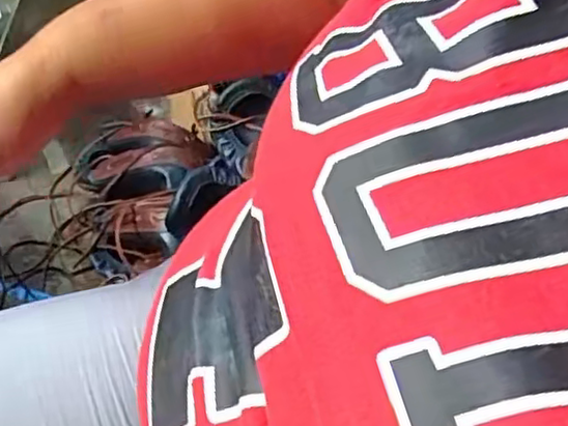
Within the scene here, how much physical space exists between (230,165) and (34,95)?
0.38 m

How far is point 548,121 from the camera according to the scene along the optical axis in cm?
16.8

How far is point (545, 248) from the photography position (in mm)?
159

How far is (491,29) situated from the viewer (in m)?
0.18

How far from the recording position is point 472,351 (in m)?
0.15

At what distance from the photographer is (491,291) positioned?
15.8cm

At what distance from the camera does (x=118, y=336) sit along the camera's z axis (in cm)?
35.5

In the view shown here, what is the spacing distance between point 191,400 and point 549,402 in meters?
0.12

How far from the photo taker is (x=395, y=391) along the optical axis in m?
0.16

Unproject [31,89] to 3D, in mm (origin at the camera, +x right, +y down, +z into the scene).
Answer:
(-136, -66, 341)

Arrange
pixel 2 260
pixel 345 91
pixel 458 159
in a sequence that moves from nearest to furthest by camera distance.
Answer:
pixel 458 159 < pixel 345 91 < pixel 2 260

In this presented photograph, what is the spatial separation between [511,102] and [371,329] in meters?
0.06

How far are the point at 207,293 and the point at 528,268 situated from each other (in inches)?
4.83

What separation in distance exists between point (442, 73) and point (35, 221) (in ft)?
2.67

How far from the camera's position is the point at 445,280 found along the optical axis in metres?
0.16

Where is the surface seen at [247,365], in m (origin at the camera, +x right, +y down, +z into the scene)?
(-0.013, 0.047, 0.217)

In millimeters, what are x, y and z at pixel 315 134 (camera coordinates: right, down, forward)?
(8, -22, 194)

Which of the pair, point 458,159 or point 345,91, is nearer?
point 458,159

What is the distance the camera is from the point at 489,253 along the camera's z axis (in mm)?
161

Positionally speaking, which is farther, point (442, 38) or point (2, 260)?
point (2, 260)

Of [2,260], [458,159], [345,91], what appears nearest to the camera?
[458,159]

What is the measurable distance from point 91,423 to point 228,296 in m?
0.14
